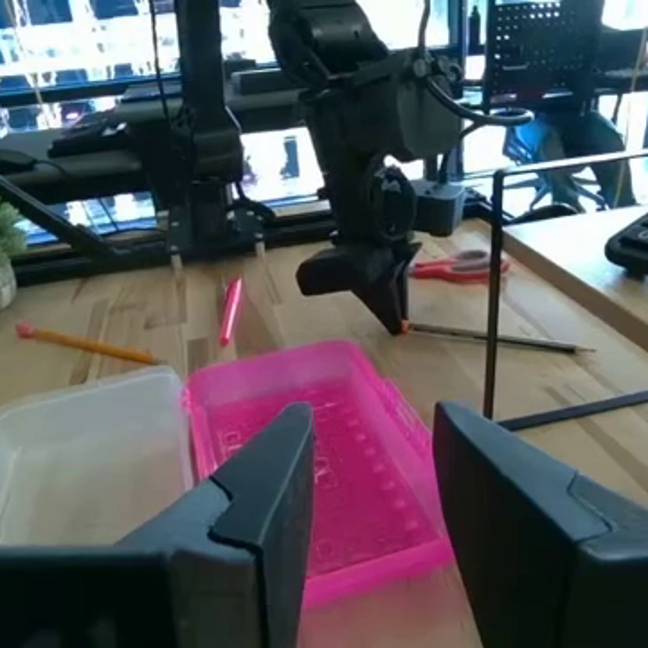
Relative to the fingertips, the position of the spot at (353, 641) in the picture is lower.
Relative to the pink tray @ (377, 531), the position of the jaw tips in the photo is higher.
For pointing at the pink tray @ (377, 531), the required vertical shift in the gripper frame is down.
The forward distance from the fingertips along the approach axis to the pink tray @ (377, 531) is 17.3 cm.
